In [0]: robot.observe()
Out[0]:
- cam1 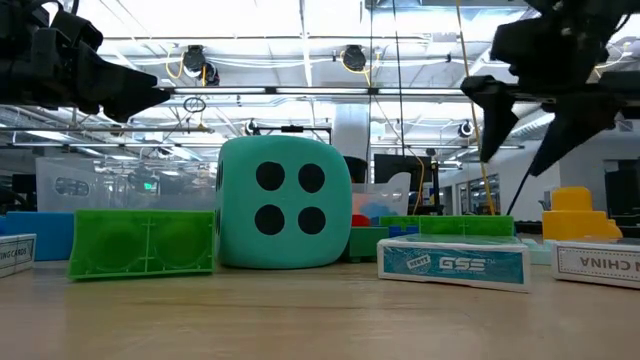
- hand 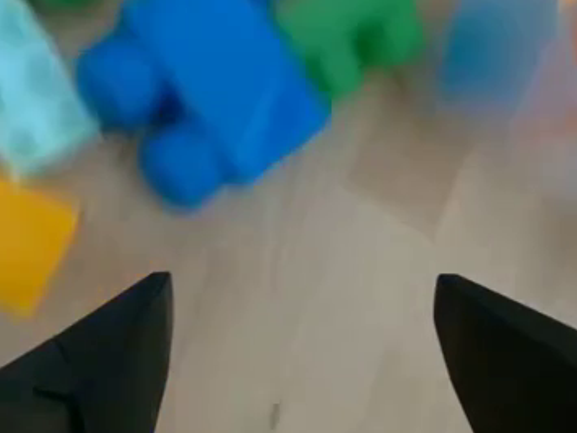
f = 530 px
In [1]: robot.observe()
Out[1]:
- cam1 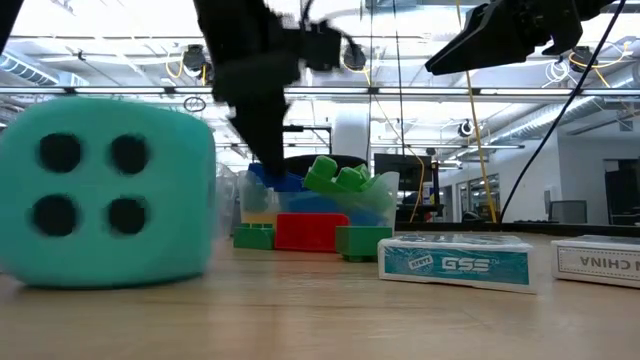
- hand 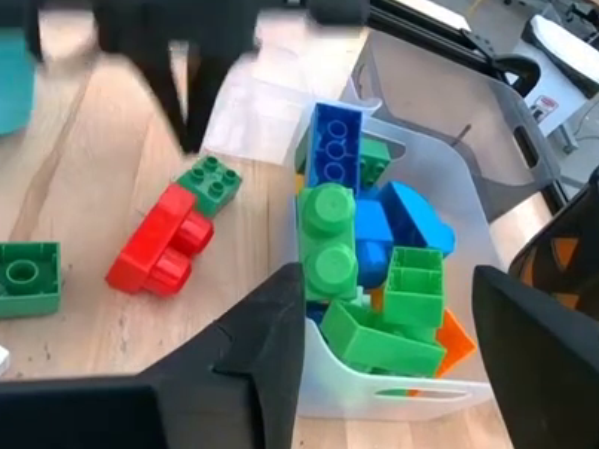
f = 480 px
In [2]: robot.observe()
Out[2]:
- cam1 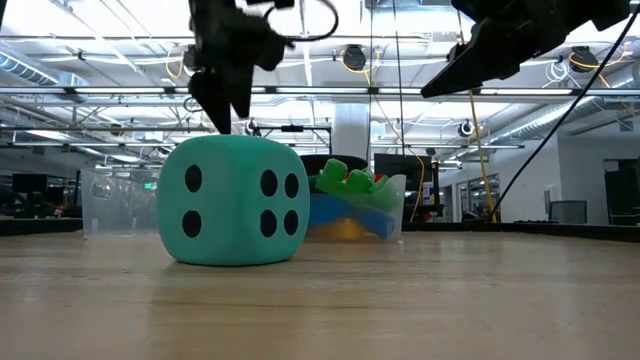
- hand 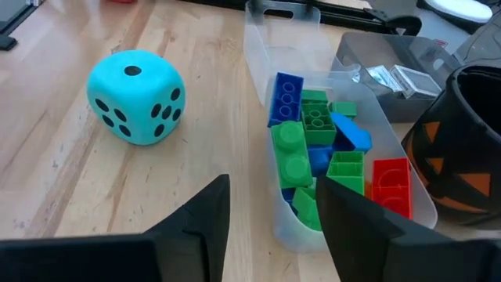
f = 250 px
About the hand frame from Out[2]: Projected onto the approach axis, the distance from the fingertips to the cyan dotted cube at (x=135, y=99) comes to 156 millimeters.
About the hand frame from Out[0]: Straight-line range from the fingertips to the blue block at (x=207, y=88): 70 millimeters.
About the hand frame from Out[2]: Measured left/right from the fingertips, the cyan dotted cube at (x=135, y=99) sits 127 millimeters to the left.
